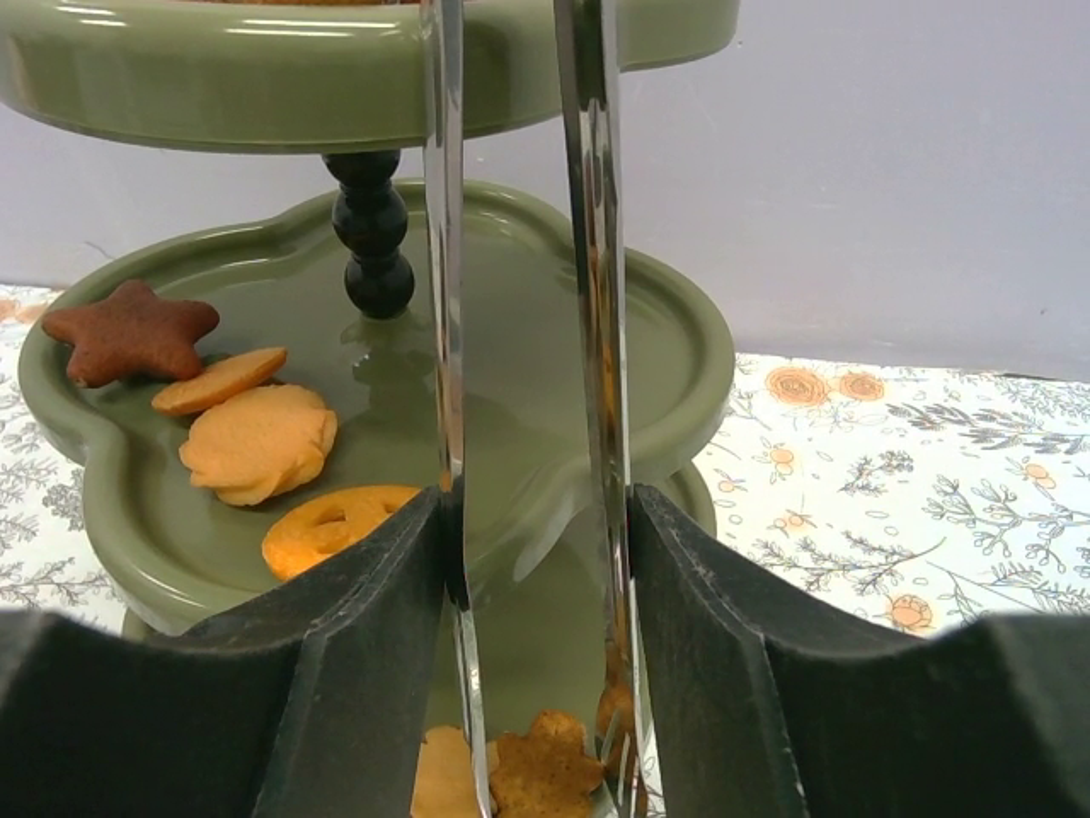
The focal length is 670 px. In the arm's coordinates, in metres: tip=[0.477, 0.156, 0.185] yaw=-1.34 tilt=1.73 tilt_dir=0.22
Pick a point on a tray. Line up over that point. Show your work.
Tray: at (225, 77)
Spot straight below the gripper: (544, 573)
Gap right in the picture ≈ -0.037 m
Gap up in the picture ≈ -0.006 m (measured in the arm's xy plane; from this camera angle, the point appears above the landing spot)
Picture right, in the arm's axes = (cos(yaw), sin(yaw)) = (cos(-1.34), sin(-1.34)) = (0.229, -0.973)
Picture up, in the arm's axes = (-sin(yaw), cos(yaw)) = (0.973, 0.229)
Move = gap right × picture right + gap up × picture up = -0.037 × (0.229, -0.973) + (-0.006) × (0.973, 0.229) = (-0.014, 0.035) m
New position = tip + move = (0.477, 0.156) + (-0.014, 0.035) = (0.463, 0.191) m
Length of the move = √((-0.014)² + 0.035²) = 0.038 m
Lined up already (within 0.02 m)? 0.038 ≥ 0.02, so no
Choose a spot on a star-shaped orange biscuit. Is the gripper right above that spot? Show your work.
Star-shaped orange biscuit: at (130, 333)
Spot straight below the gripper: (544, 573)
Gap right in the picture ≈ -0.134 m
Gap up in the picture ≈ 0.080 m
Picture right, in the arm's axes = (cos(yaw), sin(yaw)) = (cos(-1.34), sin(-1.34)) = (0.229, -0.973)
Picture up, in the arm's axes = (-sin(yaw), cos(yaw)) = (0.973, 0.229)
Move = gap right × picture right + gap up × picture up = -0.134 × (0.229, -0.973) + 0.080 × (0.973, 0.229) = (0.047, 0.149) m
New position = tip + move = (0.477, 0.156) + (0.047, 0.149) = (0.524, 0.305) m
Length of the move = √(0.047² + 0.149²) = 0.156 m
Lined up (within 0.02 m)? 0.156 ≥ 0.02, so no
